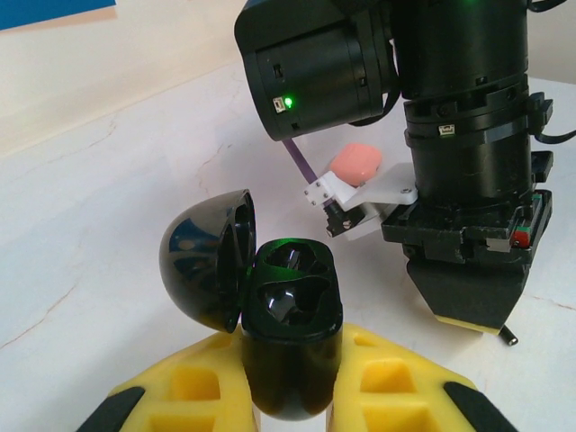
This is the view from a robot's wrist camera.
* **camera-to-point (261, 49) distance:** 6 inches
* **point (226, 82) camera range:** 23 inches
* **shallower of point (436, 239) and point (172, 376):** point (172, 376)
